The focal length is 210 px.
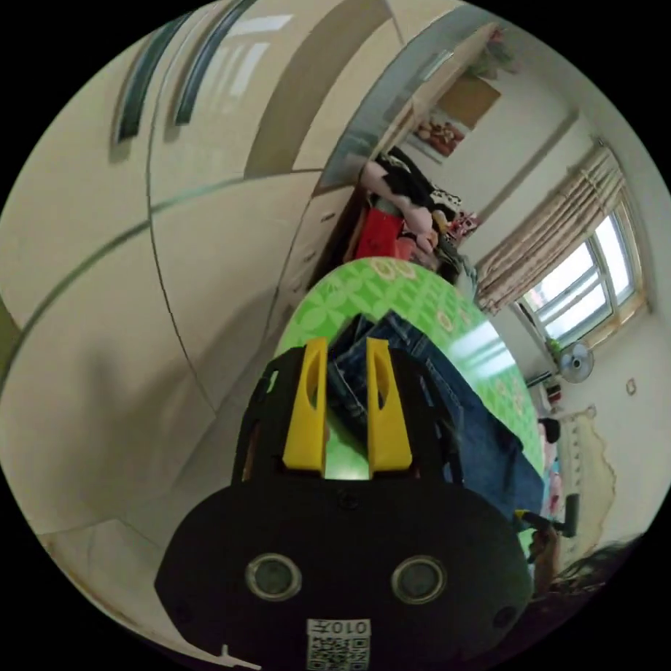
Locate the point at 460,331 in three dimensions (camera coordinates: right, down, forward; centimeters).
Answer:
(37.3, -1.5, 54.7)

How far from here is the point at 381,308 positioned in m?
0.428

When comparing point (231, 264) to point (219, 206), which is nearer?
point (219, 206)

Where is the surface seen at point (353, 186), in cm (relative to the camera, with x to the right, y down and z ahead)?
(7.6, -66.2, 77.5)

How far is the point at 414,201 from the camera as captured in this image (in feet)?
2.515

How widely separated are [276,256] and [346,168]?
0.387 metres

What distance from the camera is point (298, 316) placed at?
1.081 feet

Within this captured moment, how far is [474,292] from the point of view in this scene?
167.1 centimetres

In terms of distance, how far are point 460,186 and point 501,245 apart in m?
0.659

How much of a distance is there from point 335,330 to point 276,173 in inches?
11.85

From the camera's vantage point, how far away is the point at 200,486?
2.169 ft

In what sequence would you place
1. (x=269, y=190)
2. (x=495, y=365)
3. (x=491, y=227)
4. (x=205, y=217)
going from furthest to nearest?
(x=491, y=227) → (x=495, y=365) → (x=269, y=190) → (x=205, y=217)

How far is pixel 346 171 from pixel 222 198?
562 millimetres

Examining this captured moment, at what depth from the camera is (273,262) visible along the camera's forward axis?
1.836 ft

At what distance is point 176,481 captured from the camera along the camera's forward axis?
0.606 m

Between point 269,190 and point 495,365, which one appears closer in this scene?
point 269,190

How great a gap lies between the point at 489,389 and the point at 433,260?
1.275m

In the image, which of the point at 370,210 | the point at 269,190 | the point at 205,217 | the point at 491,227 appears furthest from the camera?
the point at 491,227

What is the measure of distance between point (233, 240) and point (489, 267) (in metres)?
2.108

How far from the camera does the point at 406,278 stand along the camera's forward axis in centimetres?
55.3

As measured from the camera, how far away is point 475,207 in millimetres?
1411

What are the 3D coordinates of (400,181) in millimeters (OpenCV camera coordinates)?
(280, -674, 724)

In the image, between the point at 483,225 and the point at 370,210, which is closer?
the point at 370,210
